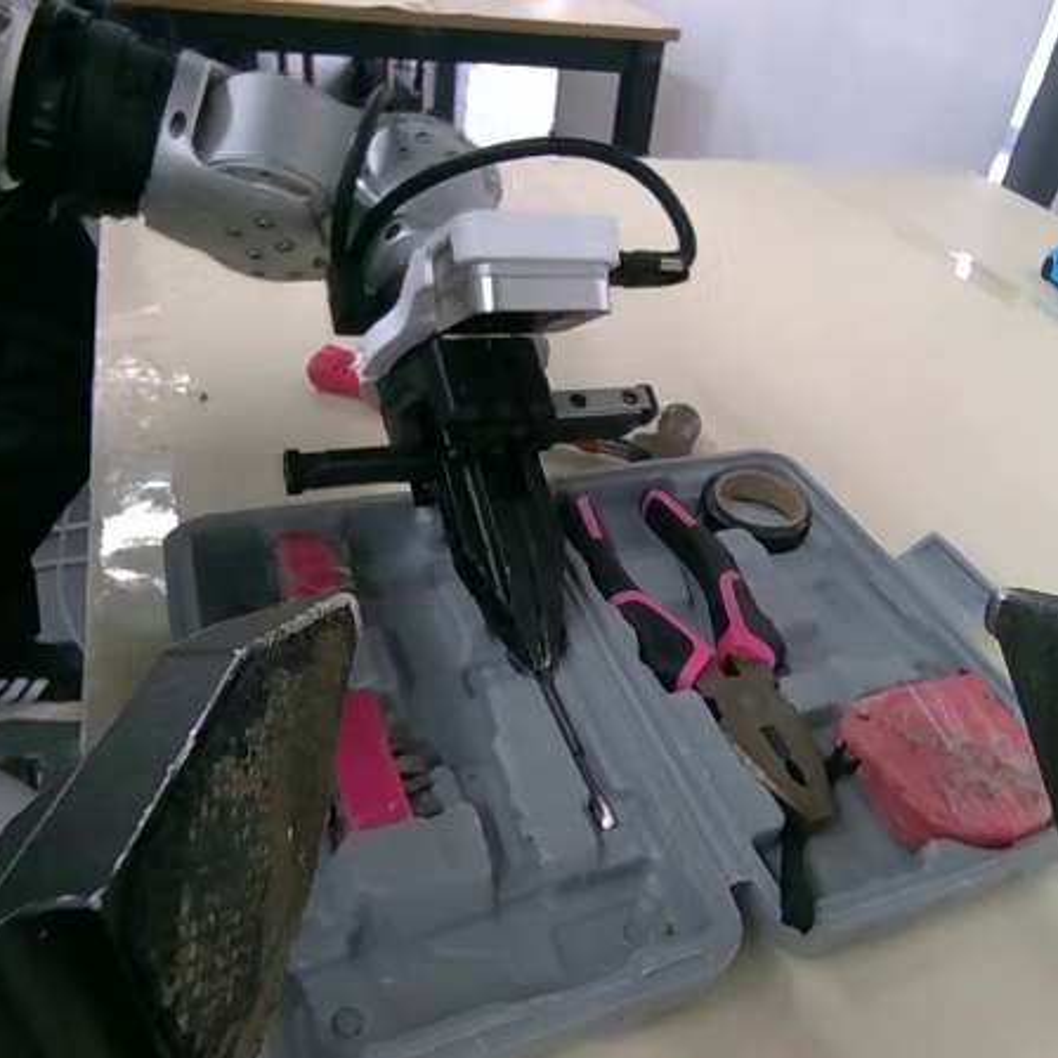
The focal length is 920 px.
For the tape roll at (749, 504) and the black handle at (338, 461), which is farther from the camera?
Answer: tape roll
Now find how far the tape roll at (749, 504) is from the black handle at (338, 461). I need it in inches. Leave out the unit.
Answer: 6.1
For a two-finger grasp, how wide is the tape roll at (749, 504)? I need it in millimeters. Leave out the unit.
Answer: 41
